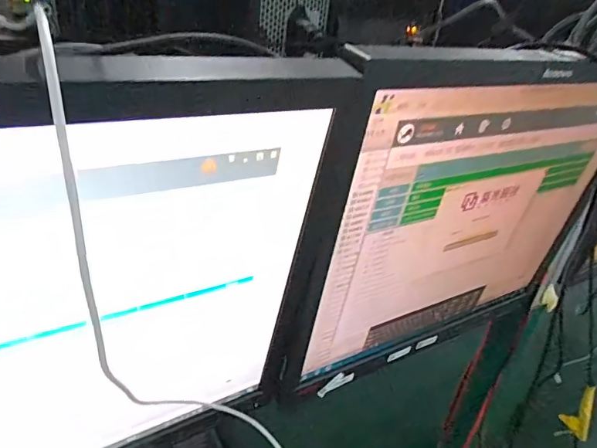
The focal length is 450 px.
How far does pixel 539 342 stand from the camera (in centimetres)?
72.2

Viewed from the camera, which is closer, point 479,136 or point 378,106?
point 378,106

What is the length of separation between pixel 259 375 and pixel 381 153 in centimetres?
21.8

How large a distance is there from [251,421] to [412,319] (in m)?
0.186

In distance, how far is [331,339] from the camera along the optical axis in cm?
39.6

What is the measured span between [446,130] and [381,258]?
0.111 metres

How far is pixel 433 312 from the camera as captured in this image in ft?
1.568

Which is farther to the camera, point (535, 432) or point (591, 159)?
point (535, 432)

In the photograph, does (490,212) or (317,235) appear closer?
(317,235)

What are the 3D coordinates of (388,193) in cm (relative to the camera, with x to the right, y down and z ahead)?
(6.3, -2.2, 32.1)

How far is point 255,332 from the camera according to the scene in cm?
35.7

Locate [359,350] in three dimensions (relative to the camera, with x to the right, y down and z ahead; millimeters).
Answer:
(58, 121, 434)

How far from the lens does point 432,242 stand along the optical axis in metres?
0.398

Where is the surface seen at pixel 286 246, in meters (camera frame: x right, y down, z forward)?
(-0.008, 0.015, 0.305)

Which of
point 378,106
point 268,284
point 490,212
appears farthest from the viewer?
point 490,212

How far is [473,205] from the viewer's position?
1.289 ft

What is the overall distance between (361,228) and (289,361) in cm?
14.0

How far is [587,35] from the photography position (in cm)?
45.7

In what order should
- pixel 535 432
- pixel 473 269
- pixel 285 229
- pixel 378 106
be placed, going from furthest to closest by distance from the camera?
1. pixel 535 432
2. pixel 473 269
3. pixel 285 229
4. pixel 378 106

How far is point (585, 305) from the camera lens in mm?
663

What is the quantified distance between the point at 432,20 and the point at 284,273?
0.363 meters

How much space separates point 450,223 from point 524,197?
0.097 meters

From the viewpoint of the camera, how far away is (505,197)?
0.415m
